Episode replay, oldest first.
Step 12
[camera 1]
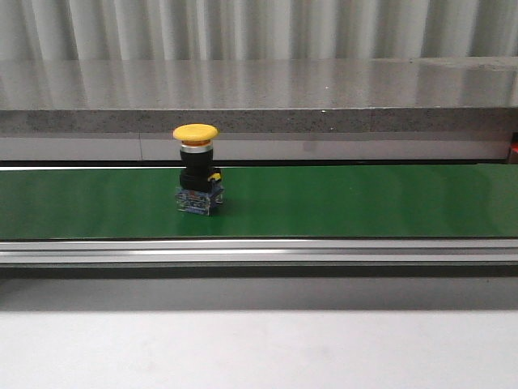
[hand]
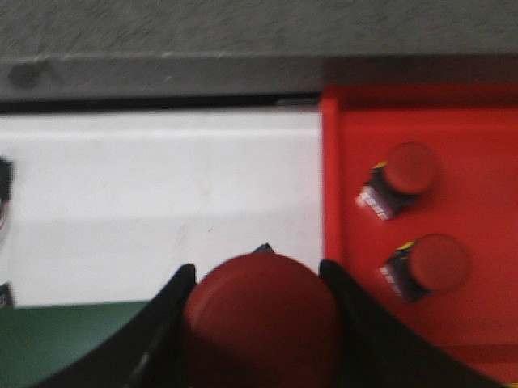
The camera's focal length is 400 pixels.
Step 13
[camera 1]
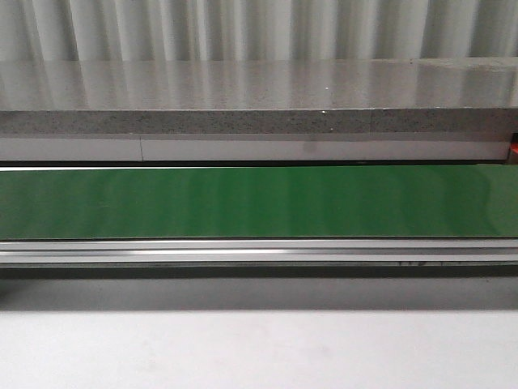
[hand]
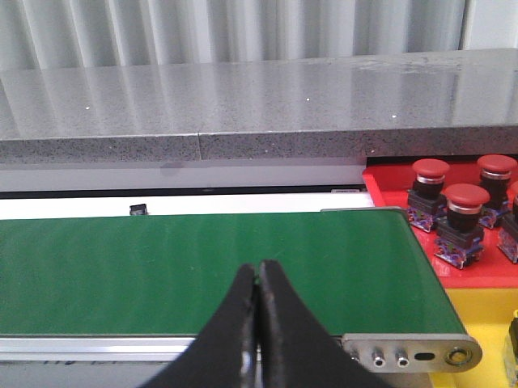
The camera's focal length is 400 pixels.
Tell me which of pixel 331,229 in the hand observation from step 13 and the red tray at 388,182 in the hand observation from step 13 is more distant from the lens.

The red tray at 388,182 in the hand observation from step 13

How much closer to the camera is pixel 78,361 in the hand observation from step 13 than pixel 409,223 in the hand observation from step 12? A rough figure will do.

76 mm

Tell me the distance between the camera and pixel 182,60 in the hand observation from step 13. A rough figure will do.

1006 mm

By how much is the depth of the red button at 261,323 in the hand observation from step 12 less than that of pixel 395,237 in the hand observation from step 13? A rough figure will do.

252 mm

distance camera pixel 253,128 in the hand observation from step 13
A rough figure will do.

536 mm

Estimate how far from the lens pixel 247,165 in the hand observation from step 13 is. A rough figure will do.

556 mm

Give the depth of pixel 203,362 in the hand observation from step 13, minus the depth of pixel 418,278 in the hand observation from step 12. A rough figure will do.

-192 mm

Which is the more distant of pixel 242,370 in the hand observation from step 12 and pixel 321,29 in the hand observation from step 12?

Pixel 321,29 in the hand observation from step 12

